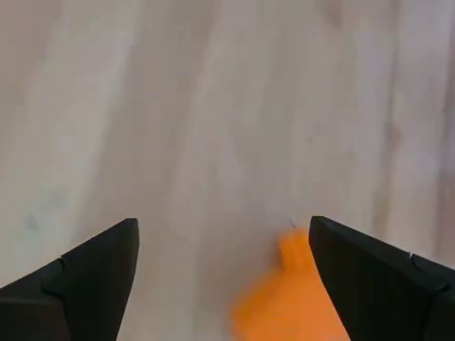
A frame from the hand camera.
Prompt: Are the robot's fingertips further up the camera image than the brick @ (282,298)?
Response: Yes.

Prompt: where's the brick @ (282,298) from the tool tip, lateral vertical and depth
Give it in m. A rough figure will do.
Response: The end effector reaches the brick @ (282,298) with its fingertips after moving 0.04 m to the right, 0.08 m down and 0.05 m forward.

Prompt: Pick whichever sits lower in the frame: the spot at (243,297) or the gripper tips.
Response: The spot at (243,297) is lower in the frame.

